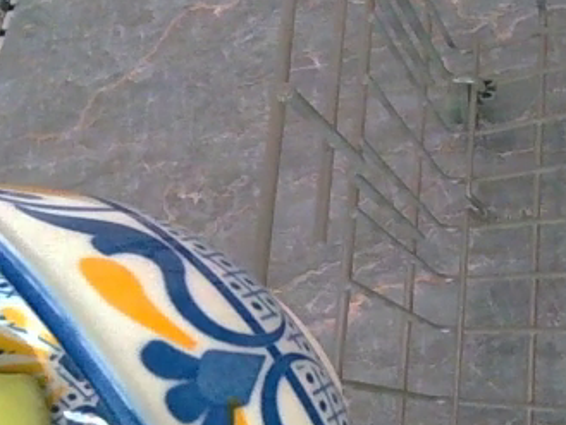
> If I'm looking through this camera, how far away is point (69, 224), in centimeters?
7.2 centimeters
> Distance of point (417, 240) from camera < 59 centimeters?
yes
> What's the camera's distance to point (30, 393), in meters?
0.141 meters
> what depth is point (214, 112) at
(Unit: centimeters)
54.8 centimeters
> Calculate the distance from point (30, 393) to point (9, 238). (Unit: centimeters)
9.0 centimeters
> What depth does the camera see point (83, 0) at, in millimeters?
671 millimeters
